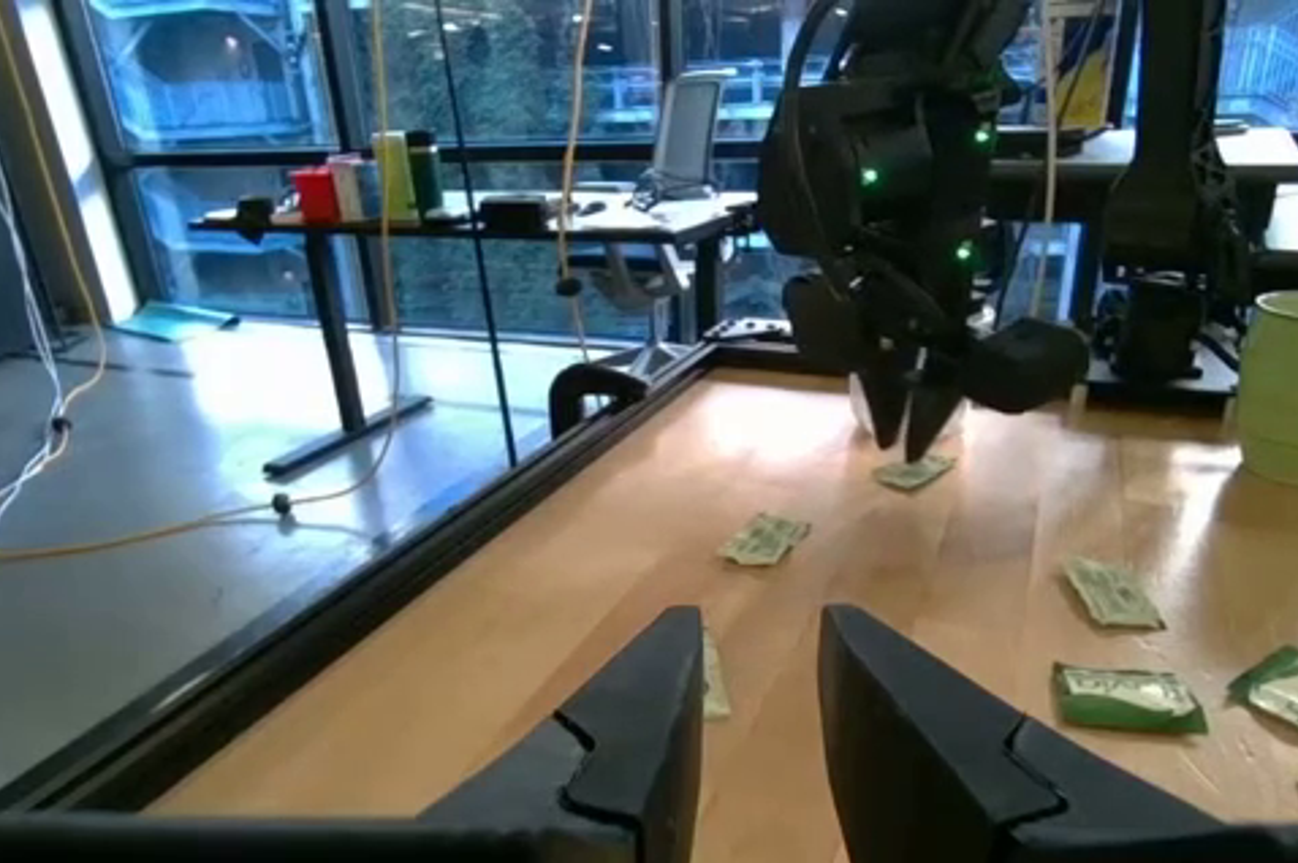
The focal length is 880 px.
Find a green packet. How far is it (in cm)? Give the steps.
Location: (1114, 701)
Edges: (1058, 695), (1199, 704)
Span in pixels = sqrt((1199 - 1058)^2 + (704 - 695)^2) = 141 px
Real span: about 5.4 cm
Distance from the camera = focal length * real span / span in pixels = 880 * 5.4 / 141 = 33.7 cm
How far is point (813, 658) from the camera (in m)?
0.396
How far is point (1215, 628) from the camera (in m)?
0.406
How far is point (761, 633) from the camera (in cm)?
41.5
